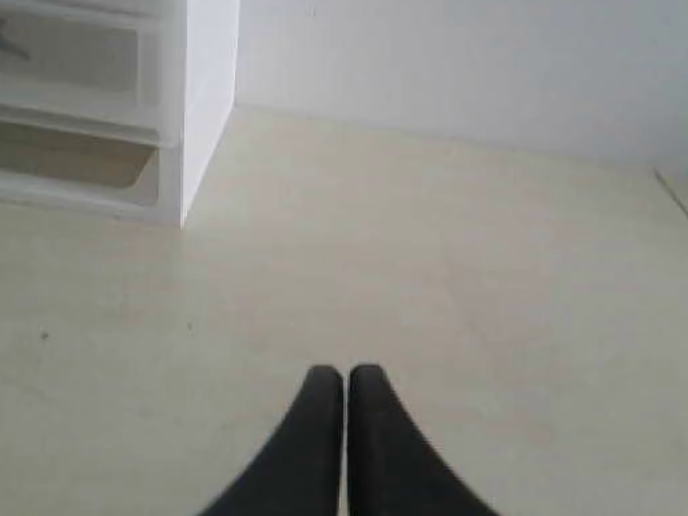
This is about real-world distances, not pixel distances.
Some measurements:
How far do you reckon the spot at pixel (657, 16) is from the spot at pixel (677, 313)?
approximately 29.9 centimeters
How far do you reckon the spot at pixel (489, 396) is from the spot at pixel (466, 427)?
approximately 3.0 centimeters
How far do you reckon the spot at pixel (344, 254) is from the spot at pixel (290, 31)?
approximately 26.6 centimeters
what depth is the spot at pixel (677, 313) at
approximately 48.3 centimeters
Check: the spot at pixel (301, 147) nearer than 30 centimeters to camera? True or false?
false
